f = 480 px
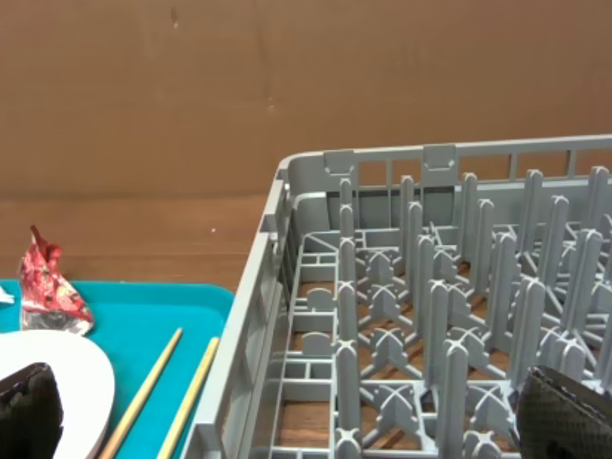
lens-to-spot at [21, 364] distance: 35.9 centimetres.
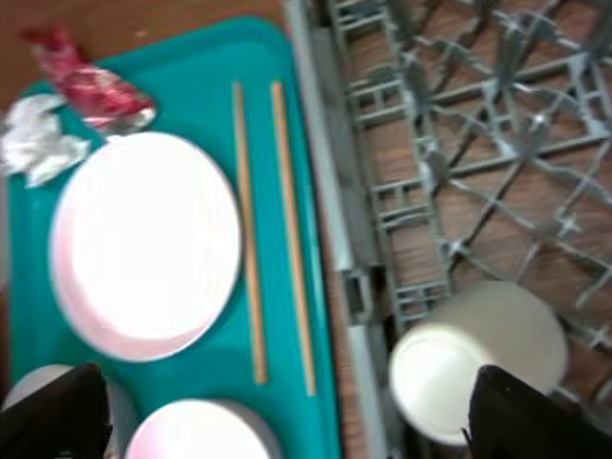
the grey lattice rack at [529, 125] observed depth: 31.1 centimetres.
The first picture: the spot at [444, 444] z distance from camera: 26.1 centimetres.
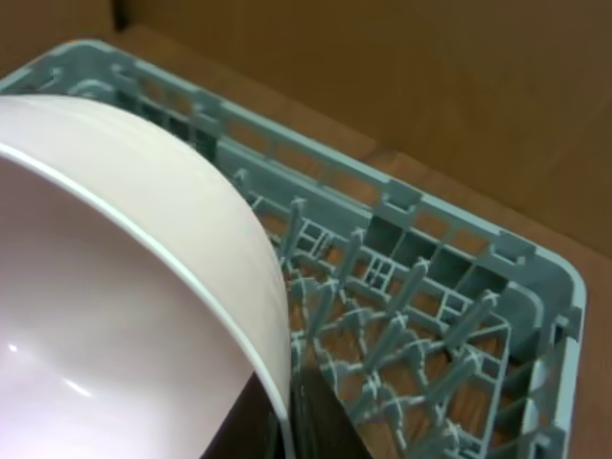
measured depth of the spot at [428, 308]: 43.2 centimetres.
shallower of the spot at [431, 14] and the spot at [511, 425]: The spot at [511, 425].
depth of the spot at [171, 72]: 59.8 centimetres.
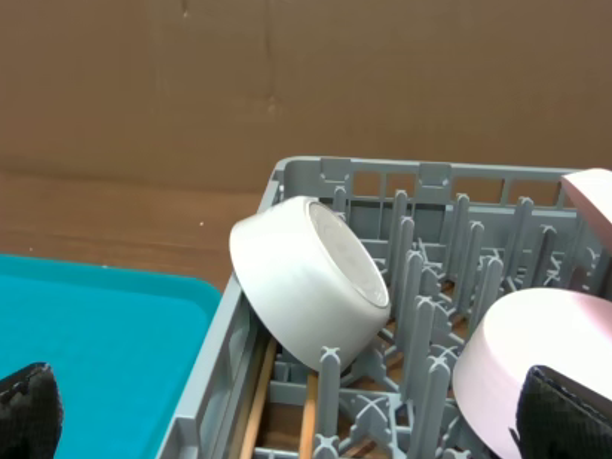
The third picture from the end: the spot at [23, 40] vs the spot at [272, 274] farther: The spot at [23, 40].
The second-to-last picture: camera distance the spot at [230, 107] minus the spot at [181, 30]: -19.2 centimetres.
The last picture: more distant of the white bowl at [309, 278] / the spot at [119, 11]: The spot at [119, 11].
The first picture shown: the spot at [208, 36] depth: 56.2 centimetres.
